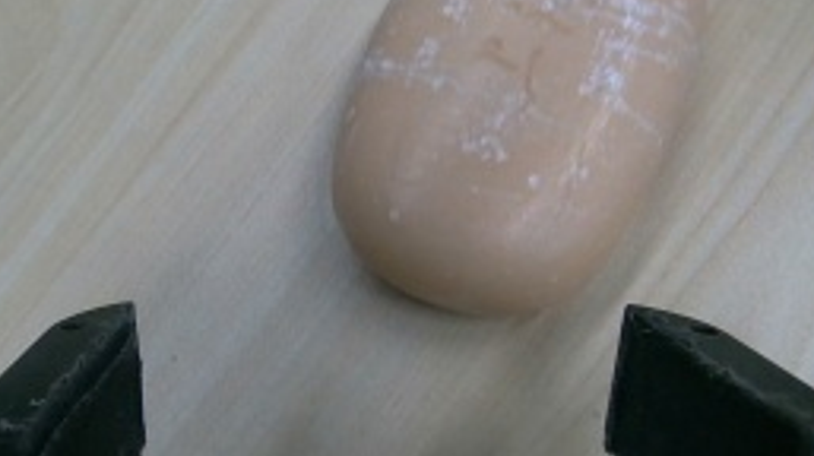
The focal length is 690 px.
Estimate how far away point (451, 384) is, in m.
0.135
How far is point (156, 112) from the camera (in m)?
0.160
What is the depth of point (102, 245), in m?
0.154
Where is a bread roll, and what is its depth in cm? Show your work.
Location: (524, 102)
Edge pixels: (359, 66), (669, 143)
Apparent size = √((669 - 359)² + (143 - 66)²) = 319 px
Real size ≈ 5.7 cm
Distance from the camera = focal length · real size / apparent size = 690 · 5.7 / 319 = 12.3 cm
